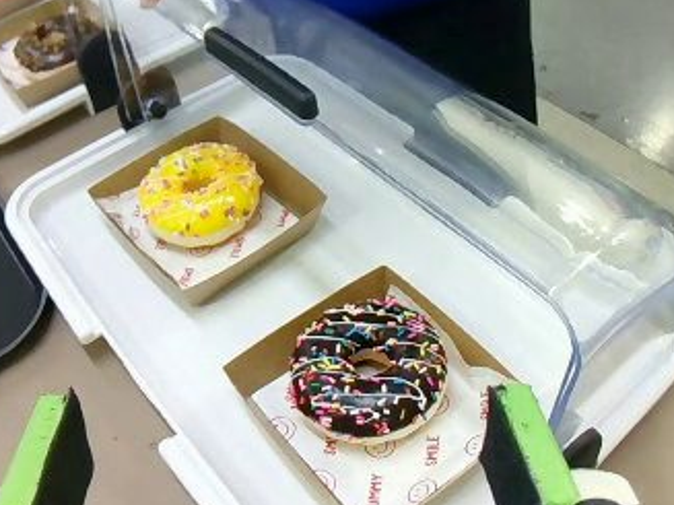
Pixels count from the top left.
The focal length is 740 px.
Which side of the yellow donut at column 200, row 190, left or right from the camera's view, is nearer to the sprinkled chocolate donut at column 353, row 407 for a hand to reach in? right
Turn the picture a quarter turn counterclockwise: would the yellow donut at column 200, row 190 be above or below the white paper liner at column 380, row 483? below
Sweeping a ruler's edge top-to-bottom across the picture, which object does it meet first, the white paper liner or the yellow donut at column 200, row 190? the yellow donut
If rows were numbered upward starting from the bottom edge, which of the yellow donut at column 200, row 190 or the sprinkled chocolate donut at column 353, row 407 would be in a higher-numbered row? the yellow donut
